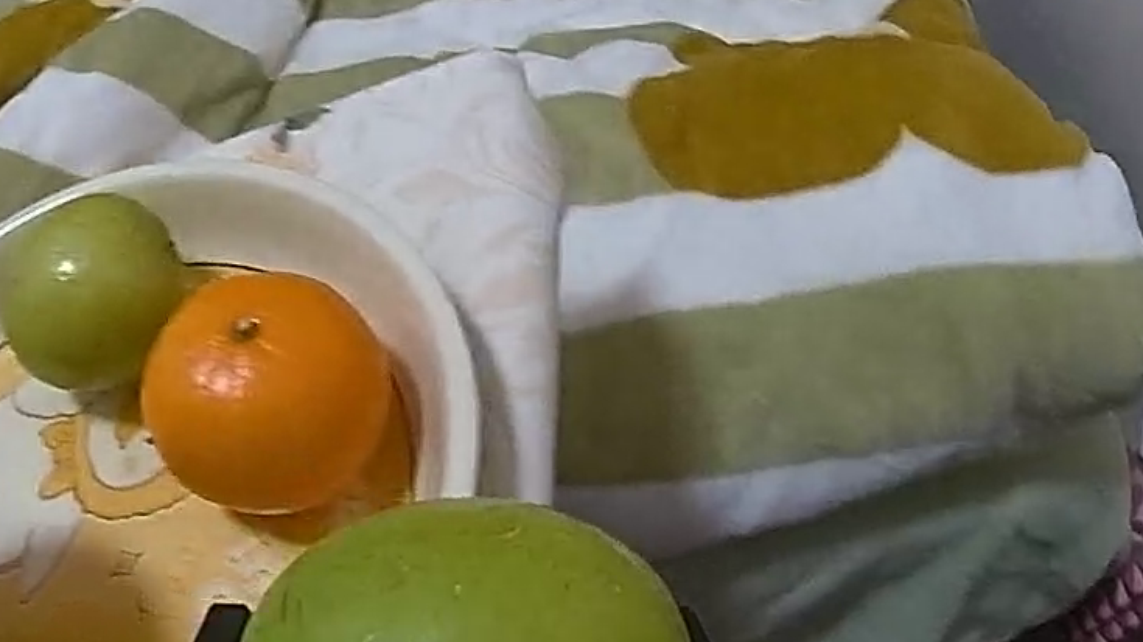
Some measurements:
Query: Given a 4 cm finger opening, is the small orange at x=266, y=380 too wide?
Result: Yes
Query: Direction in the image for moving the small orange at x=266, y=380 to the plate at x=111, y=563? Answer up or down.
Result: Down
